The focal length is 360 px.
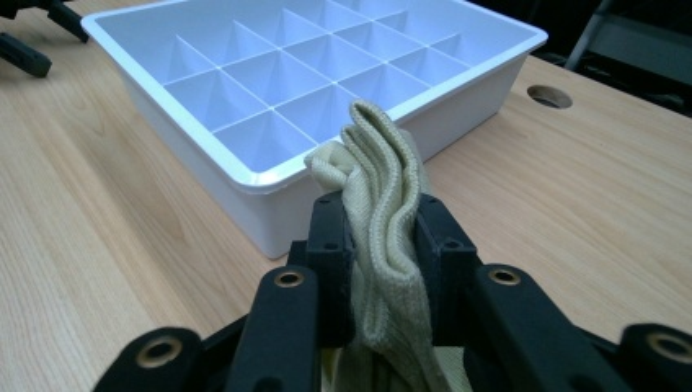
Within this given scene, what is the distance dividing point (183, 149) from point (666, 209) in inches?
14.86

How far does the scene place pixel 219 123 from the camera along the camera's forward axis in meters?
0.314

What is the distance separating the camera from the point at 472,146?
32.4 cm

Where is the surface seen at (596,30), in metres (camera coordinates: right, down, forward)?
(1.070, -0.705, 1.499)

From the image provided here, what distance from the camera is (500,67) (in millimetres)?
273

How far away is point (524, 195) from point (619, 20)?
1661 mm

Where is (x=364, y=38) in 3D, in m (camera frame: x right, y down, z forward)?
(0.021, -0.169, 0.381)

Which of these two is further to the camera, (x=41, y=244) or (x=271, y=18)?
(x=271, y=18)

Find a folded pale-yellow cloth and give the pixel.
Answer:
(384, 196)

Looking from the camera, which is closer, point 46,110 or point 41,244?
point 41,244

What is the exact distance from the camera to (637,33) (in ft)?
4.606

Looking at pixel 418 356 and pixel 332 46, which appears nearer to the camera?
pixel 418 356

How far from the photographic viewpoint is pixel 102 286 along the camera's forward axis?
0.678ft

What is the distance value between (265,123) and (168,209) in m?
0.091

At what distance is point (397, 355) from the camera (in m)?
0.074

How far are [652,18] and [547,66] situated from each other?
147.6 cm

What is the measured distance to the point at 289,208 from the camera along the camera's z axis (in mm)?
201

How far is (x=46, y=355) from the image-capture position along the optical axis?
0.180 m
